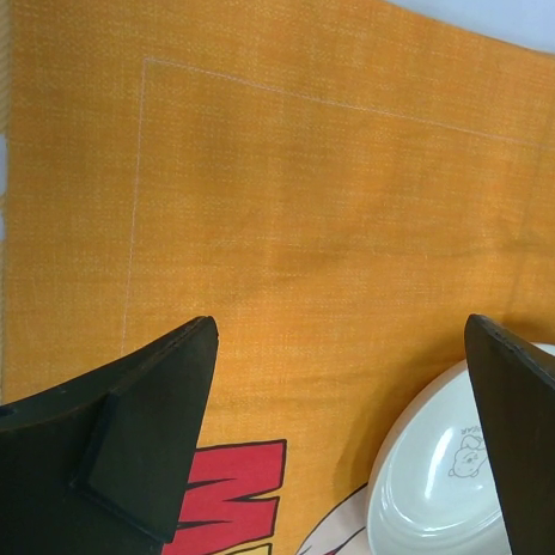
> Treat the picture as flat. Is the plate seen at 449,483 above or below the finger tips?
The plate seen at 449,483 appears below the finger tips in the picture.
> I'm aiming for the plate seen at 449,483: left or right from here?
I'd say right.
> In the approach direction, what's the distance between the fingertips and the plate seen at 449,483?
Around 18mm to go.
